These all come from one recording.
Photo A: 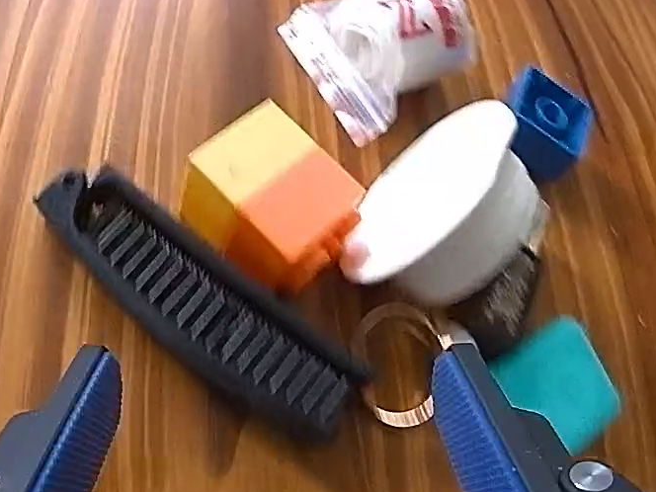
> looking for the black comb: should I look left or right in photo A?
Left
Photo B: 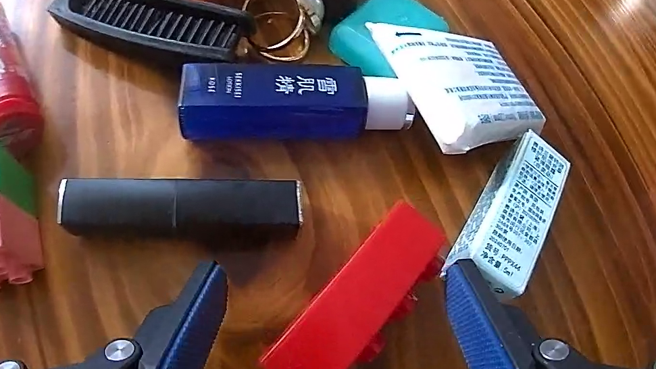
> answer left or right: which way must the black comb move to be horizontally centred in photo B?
Right
